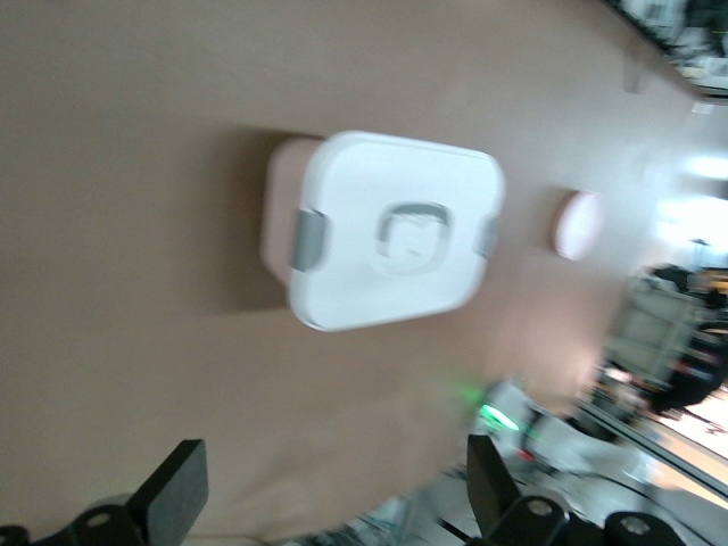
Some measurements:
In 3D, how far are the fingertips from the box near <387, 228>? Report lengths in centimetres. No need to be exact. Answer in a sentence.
Right now, the box near <387, 228> is 40 centimeters from the gripper tips.
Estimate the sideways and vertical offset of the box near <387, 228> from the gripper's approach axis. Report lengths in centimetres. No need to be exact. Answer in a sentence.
The alignment correction needed for the box near <387, 228> in gripper coordinates is 3 centimeters right and 9 centimeters up.
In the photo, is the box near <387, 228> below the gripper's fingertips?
No.
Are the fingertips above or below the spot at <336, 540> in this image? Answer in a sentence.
In the image, the fingertips are above the spot at <336, 540>.
